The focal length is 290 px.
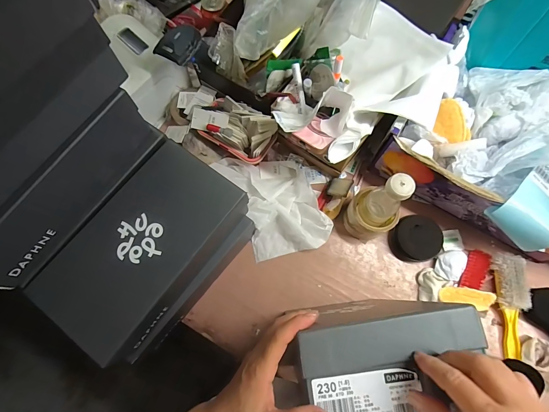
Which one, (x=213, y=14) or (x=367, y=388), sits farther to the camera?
(x=213, y=14)

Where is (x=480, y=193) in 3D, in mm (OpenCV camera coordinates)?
(345, -20, 492)

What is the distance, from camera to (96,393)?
3.571ft

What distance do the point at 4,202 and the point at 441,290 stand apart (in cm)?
68.2

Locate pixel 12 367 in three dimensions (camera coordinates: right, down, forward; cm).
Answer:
(-111.9, 69.1, 125.9)

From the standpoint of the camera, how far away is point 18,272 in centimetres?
39.3

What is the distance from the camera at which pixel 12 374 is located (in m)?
1.263

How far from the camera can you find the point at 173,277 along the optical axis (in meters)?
0.412

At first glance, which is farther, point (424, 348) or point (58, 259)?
point (58, 259)

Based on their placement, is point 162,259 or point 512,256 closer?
point 162,259

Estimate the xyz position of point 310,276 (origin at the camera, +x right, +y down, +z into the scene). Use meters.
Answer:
(0.072, 0.142, 0.591)

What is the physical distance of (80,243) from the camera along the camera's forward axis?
43.6cm

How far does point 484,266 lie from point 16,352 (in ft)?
5.672

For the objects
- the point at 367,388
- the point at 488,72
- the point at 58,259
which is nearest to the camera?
the point at 367,388

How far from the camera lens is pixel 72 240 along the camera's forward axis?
0.430 meters

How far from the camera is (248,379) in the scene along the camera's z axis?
11.24 inches

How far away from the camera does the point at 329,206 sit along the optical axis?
60.6 centimetres

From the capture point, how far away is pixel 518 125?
1.814 ft

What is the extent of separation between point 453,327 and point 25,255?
0.515 m

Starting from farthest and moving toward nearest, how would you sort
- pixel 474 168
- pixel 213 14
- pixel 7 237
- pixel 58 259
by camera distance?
pixel 213 14
pixel 474 168
pixel 58 259
pixel 7 237

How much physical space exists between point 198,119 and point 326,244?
0.381 metres

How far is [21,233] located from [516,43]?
0.856m

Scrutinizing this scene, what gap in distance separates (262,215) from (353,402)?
14.33 inches
